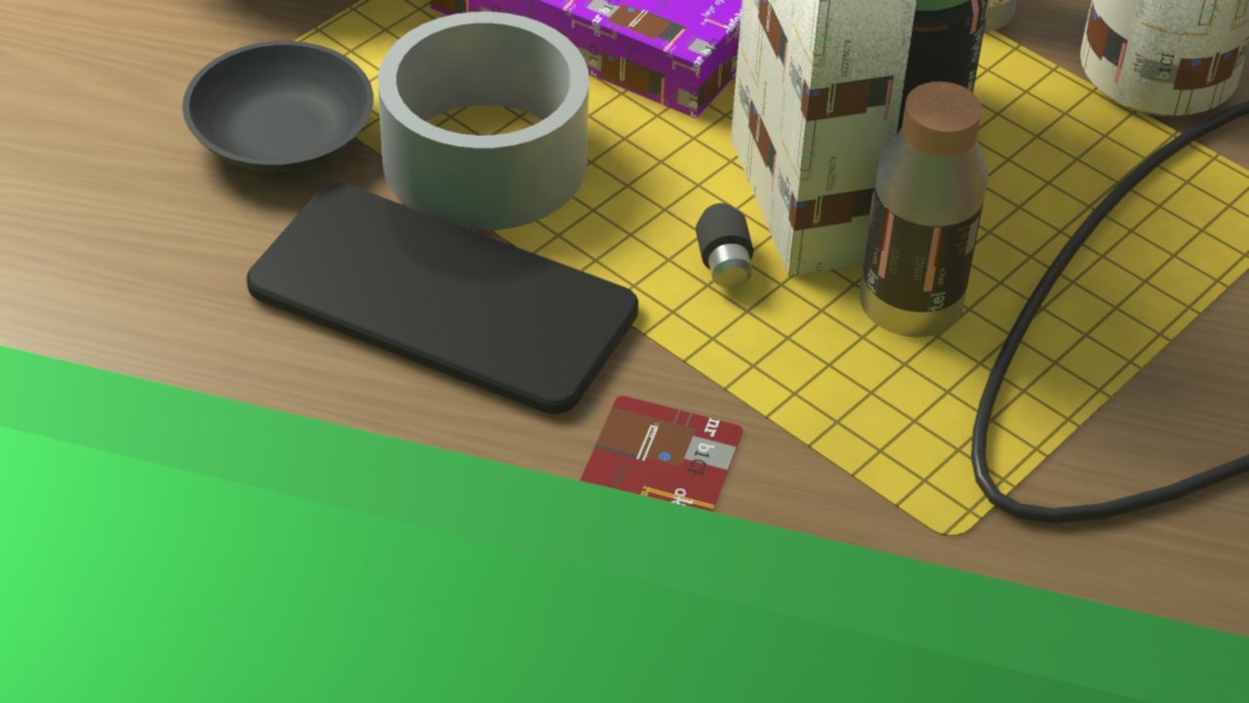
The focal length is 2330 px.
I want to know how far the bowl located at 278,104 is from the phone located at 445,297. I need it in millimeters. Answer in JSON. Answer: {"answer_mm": 150}
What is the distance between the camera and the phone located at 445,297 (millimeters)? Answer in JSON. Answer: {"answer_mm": 977}
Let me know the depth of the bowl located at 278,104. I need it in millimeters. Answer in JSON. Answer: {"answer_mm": 1065}
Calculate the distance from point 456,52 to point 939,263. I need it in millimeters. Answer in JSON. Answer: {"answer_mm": 247}
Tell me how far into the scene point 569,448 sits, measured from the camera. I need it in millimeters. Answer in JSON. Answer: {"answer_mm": 934}
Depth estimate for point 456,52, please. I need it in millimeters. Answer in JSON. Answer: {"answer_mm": 1049}
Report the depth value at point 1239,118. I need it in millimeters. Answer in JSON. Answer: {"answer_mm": 1086}
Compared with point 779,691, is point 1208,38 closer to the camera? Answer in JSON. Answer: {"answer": false}
